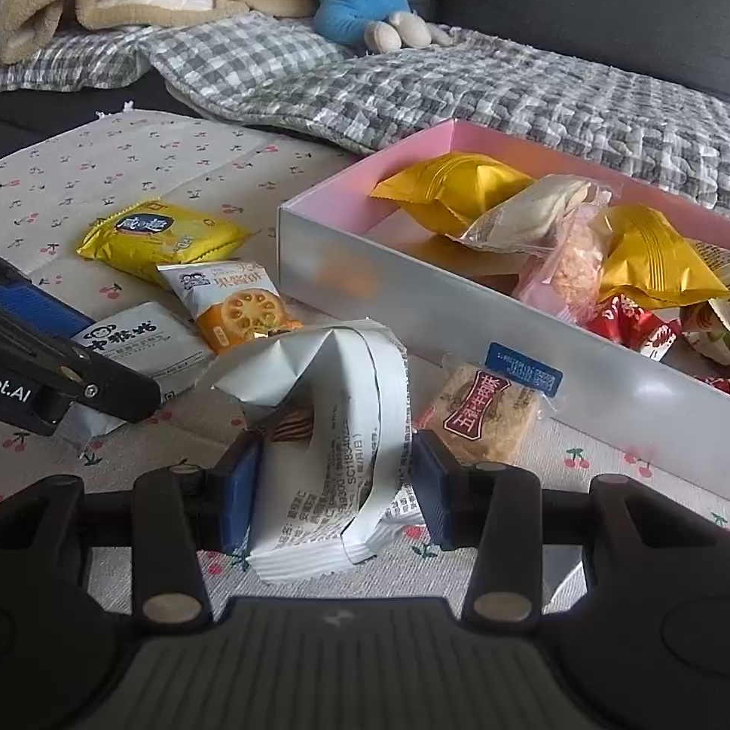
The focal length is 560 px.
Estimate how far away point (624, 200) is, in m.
0.329
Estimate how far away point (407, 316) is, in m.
0.237
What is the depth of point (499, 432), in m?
0.181
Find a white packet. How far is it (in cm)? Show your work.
Location: (330, 388)
Edge pixels: (295, 331), (346, 568)
Size in the image = √((346 - 295)² + (568 - 331)²) = 242 px
Physical size ≈ 5.7 cm
Depth = focal length × physical size / size in the image = 560 × 5.7 / 242 = 13.2 cm
